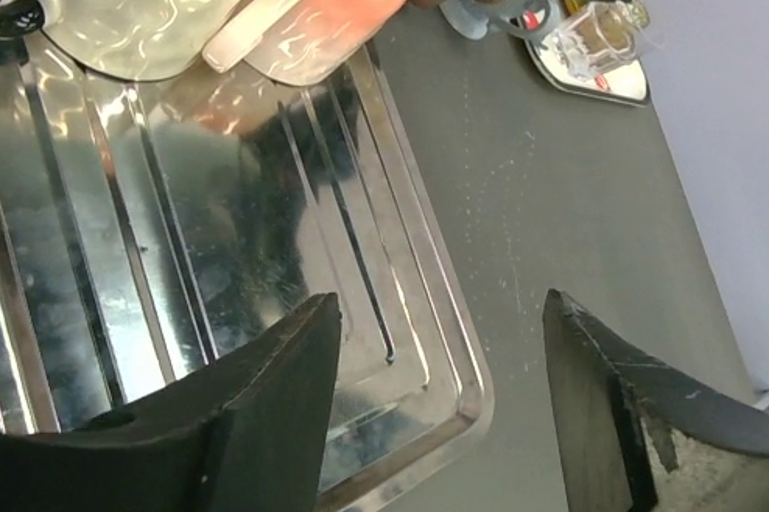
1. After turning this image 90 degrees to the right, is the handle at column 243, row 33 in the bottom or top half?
top
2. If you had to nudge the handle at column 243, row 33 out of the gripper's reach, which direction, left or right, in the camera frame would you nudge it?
left
